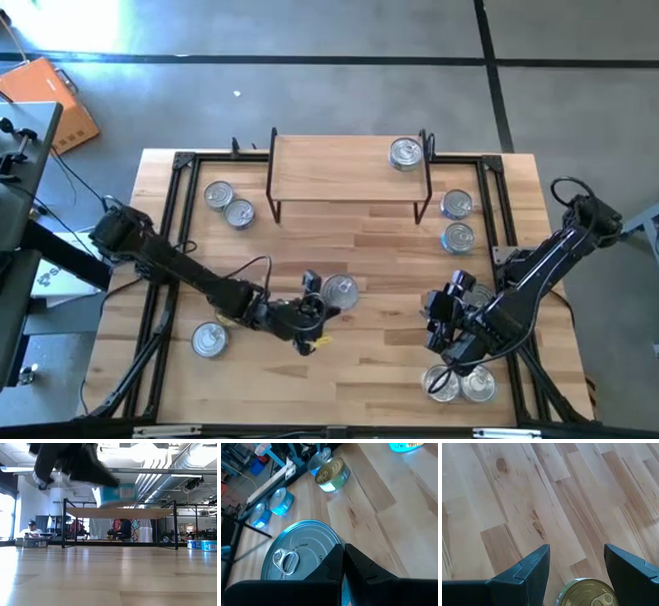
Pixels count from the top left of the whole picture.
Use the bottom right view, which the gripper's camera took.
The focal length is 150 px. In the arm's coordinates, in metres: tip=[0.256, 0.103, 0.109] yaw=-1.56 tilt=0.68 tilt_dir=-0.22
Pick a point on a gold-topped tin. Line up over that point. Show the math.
Gold-topped tin: at (589, 594)
Going straight down, the gripper lands at: (558, 560)
Offset right in the image ≈ 0.038 m
Offset up in the image ≈ -0.045 m
Image right, in the arm's axes = (cos(yaw), sin(yaw)) = (cos(-1.56), sin(-1.56)) = (0.011, -1.000)
Image up, in the arm's axes = (-sin(yaw), cos(yaw)) = (1.000, 0.011)
Move = offset right × image right + offset up × image up = 0.038 × (0.011, -1.000) + (-0.045) × (1.000, 0.011) = (-0.045, -0.038) m
Goal = tip + move = (0.256, 0.103) + (-0.045, -0.038) = (0.211, 0.065) m
Length of the move = √((-0.045)² + (-0.038)²) = 0.059 m
Lined up before the move (within 0.02 m)? 0.059 ≥ 0.02, so no
